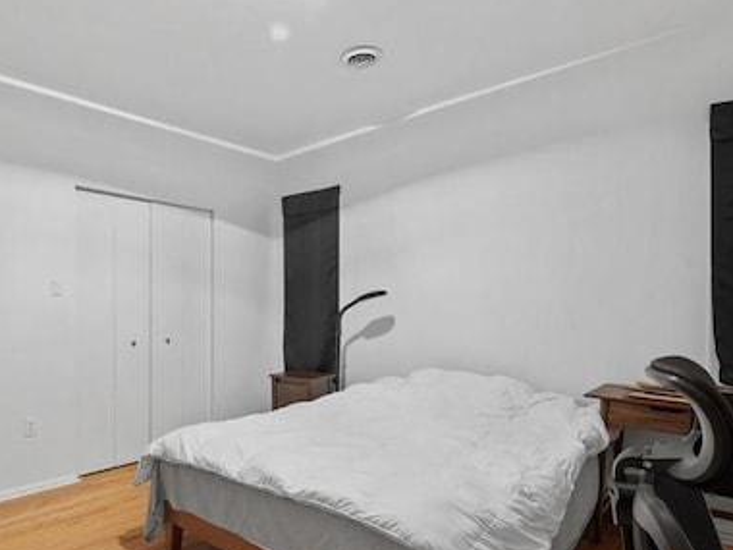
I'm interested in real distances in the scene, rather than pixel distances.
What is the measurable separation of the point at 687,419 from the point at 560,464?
0.76m

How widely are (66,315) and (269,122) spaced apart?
2.04 m

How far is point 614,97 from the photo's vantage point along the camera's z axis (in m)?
3.10

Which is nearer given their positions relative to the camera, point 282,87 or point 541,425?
point 541,425

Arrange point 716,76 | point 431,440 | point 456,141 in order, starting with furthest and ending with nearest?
1. point 456,141
2. point 716,76
3. point 431,440

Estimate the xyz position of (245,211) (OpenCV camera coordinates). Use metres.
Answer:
(-1.11, -0.57, 4.27)

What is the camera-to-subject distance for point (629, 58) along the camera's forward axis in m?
3.08

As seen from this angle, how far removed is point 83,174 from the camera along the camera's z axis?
3.03m

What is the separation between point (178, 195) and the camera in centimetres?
368

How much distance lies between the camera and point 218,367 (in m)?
4.00

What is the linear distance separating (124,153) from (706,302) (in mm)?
3594

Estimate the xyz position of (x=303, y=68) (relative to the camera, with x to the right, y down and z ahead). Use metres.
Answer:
(-0.40, -1.21, 2.94)

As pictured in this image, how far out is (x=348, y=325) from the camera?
3.99 m

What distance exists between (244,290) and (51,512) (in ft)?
7.63

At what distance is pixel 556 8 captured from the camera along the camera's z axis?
259 cm

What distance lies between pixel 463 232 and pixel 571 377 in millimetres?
1115

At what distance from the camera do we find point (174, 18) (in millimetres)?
2314

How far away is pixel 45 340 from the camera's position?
2.74m

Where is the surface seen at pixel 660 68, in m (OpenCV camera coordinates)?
(1.49, -1.07, 2.99)

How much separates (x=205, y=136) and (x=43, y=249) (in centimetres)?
163

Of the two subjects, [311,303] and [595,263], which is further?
[311,303]

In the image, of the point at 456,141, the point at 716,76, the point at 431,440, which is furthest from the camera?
the point at 456,141

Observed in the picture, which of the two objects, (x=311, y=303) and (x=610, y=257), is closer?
(x=610, y=257)
